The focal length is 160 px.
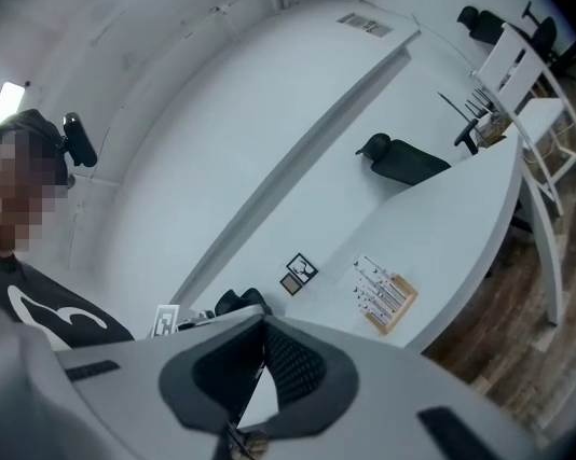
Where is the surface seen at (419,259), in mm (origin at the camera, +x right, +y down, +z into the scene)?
(323, 67, 344)

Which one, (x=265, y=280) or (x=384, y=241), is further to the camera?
(x=265, y=280)

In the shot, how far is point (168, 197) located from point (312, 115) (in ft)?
4.313

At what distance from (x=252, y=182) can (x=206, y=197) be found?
15.21 inches

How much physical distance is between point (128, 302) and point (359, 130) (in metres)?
2.876

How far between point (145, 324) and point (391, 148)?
9.199ft

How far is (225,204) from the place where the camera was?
1105 millimetres

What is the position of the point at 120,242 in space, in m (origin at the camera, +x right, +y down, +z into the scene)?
(-1.895, 0.126, 1.305)

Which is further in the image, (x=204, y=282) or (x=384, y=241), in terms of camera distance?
(x=204, y=282)

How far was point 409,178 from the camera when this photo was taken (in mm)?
795

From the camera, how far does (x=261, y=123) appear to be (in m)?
1.070

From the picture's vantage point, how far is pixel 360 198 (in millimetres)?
1104

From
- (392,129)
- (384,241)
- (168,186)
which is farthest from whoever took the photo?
(168,186)

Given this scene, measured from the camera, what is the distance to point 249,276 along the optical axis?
120.2 cm

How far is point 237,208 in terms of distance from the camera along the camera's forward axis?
1.090 metres

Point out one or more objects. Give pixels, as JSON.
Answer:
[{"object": "card holder", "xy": [388, 298]}]

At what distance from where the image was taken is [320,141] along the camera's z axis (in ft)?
3.740

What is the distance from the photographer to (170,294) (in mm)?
1175
